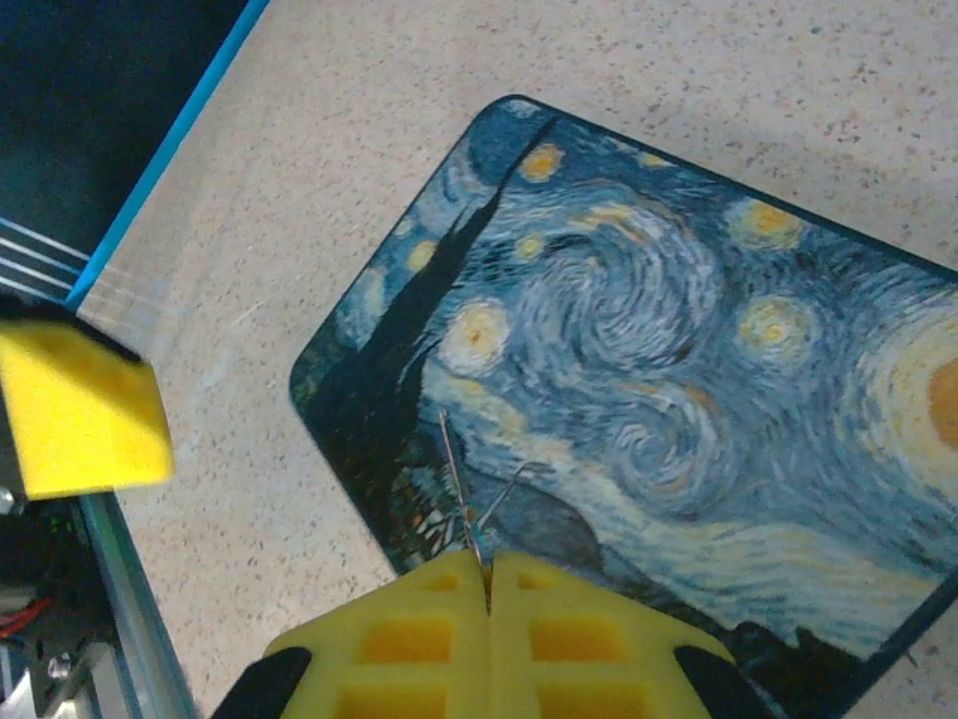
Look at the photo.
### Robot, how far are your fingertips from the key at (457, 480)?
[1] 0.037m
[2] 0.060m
[2]

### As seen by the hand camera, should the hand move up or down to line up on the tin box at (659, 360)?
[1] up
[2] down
[1]

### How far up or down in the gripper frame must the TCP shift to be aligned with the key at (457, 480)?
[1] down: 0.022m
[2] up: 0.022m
[1]

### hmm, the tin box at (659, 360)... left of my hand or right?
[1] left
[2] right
[2]

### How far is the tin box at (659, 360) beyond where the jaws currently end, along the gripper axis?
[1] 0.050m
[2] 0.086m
[1]

